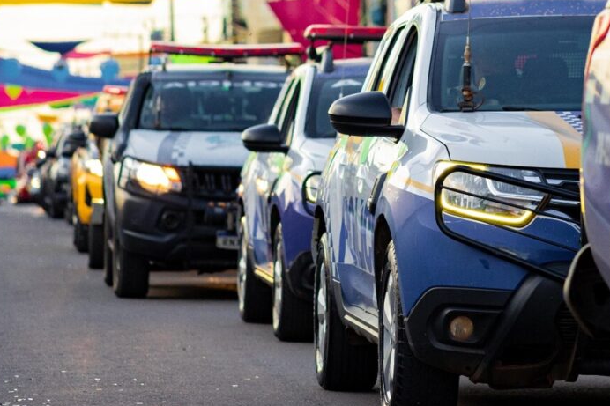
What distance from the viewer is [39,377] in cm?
999

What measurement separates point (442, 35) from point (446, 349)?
1841 mm

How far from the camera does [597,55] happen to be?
207 inches

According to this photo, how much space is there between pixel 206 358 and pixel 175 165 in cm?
504

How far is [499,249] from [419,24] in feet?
5.86

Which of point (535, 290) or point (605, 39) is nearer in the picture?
point (605, 39)

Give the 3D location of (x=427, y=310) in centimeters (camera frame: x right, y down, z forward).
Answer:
(47, 41, 719)

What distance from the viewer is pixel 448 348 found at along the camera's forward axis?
23.5ft

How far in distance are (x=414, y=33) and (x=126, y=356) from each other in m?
3.34

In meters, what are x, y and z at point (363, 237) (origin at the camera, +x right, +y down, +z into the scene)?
(0.26, 0.15, 8.41)

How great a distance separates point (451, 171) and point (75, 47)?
5148 cm

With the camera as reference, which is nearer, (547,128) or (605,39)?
(605,39)

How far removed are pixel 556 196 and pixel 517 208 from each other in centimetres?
16

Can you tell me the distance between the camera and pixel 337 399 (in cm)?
912

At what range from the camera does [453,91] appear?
824 centimetres

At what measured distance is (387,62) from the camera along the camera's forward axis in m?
9.19

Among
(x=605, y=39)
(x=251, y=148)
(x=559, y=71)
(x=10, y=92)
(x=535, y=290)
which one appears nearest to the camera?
(x=605, y=39)

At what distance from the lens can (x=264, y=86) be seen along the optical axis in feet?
56.6

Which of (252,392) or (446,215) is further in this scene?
(252,392)

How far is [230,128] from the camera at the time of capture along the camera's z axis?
16888mm

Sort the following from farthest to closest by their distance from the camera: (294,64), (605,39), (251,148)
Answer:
(294,64) > (251,148) > (605,39)

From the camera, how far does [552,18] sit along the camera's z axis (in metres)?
8.65

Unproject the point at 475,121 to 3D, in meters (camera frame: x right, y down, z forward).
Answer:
(0.71, -0.34, 7.77)
